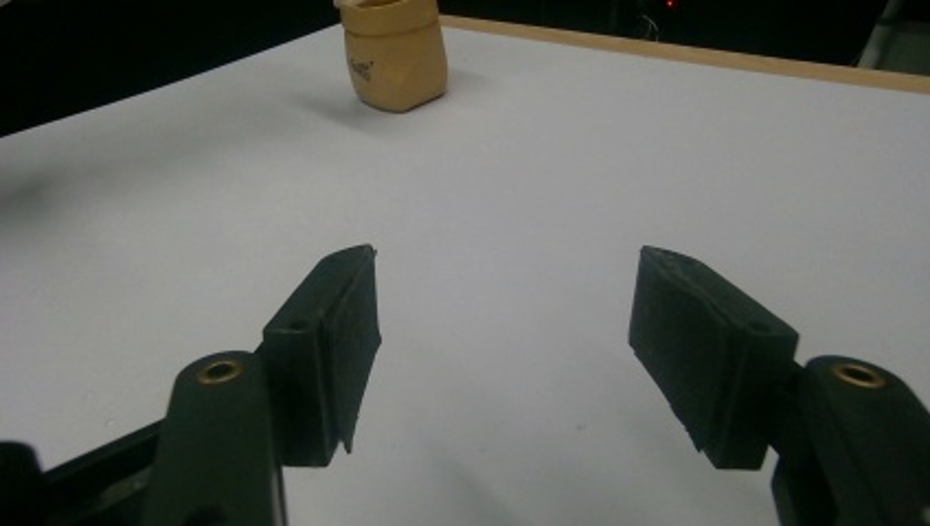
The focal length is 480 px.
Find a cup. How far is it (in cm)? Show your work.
Position in the image: (393, 55)
Edges: (348, 60), (443, 44)
Size in pixels = √((443 - 348)² + (60 - 44)²) = 96 px
Physical size ≈ 7.4 cm
Depth = focal length · physical size / size in pixels = 480 · 7.4 / 96 = 37.0 cm
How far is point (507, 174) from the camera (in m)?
0.29
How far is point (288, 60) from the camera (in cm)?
51.8
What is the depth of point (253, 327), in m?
0.21
